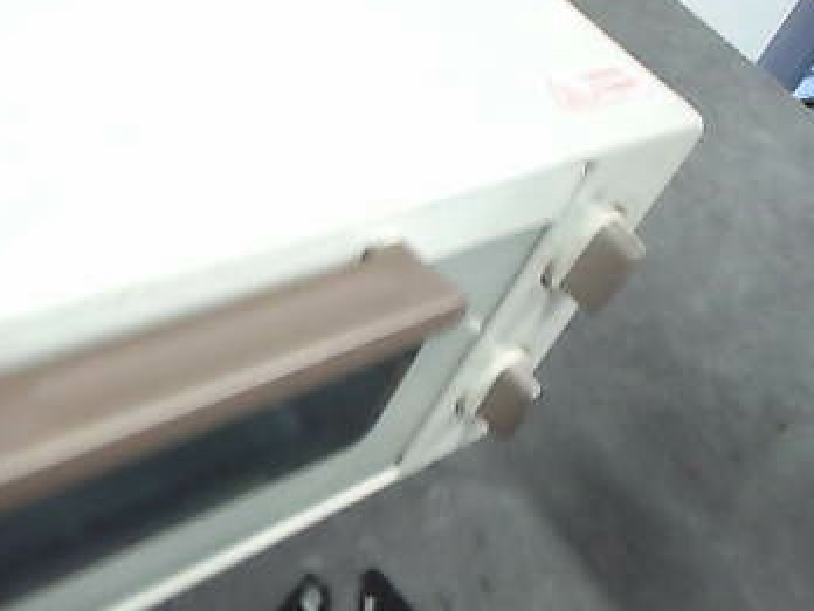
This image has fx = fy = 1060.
- 16 cm forward along the gripper axis — would that still leave it short of the beige handle at pixel [190, 375]?
- no
- Does the beige handle at pixel [190, 375] lie on the left-hand or right-hand side of the gripper?
- left
